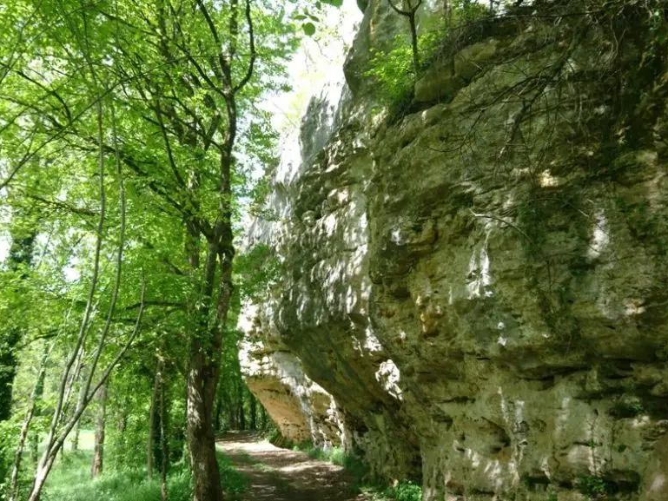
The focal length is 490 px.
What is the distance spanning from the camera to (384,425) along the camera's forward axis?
34.9ft

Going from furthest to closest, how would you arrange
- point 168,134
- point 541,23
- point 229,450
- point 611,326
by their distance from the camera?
point 229,450
point 168,134
point 541,23
point 611,326

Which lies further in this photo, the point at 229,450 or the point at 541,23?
the point at 229,450

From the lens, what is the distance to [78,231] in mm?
9009

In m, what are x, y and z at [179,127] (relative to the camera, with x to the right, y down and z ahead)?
(-2.99, -2.38, 9.24)

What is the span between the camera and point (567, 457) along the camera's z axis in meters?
5.16

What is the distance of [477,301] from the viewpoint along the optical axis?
5.88 meters

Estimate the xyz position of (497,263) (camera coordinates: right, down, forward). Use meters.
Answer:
(1.84, 0.15, 5.67)

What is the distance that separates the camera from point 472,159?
6105mm

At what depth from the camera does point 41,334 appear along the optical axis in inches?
318

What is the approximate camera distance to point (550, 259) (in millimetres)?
5311

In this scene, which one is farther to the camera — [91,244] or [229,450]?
[229,450]

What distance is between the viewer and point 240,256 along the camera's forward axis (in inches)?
408

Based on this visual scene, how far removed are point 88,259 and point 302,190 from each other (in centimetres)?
499

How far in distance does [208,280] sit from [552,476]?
5.92 meters

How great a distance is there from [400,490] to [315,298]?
13.2 feet

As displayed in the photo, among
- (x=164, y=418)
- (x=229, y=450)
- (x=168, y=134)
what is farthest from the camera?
(x=229, y=450)

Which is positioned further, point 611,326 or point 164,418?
point 164,418

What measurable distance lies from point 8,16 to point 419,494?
914cm

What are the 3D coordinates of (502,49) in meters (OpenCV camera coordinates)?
(2.10, -2.53, 6.28)

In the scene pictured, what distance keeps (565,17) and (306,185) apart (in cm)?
669

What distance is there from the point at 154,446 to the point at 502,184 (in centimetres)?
1054

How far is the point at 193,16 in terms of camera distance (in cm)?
829
